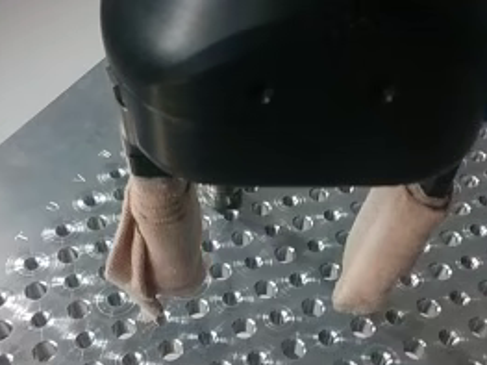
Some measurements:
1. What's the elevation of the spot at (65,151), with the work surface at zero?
The spot at (65,151) is 0.0 centimetres above the work surface.
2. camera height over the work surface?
The lens's height over the work surface is 17.7 centimetres.
